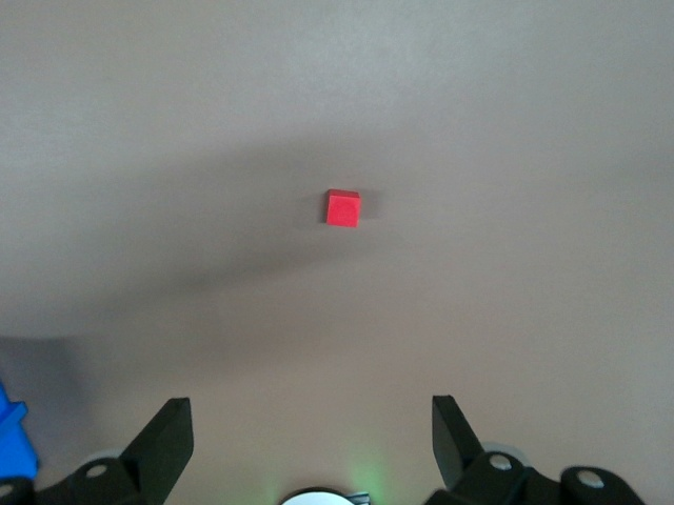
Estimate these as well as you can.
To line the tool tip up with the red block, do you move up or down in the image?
Up
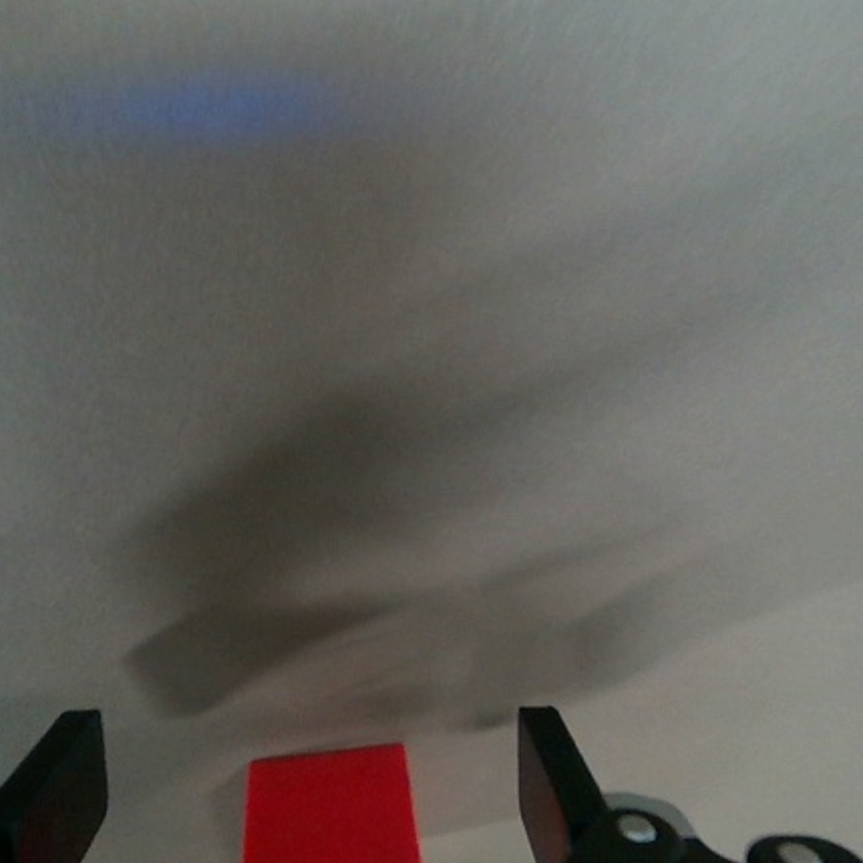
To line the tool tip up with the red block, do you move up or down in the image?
Down
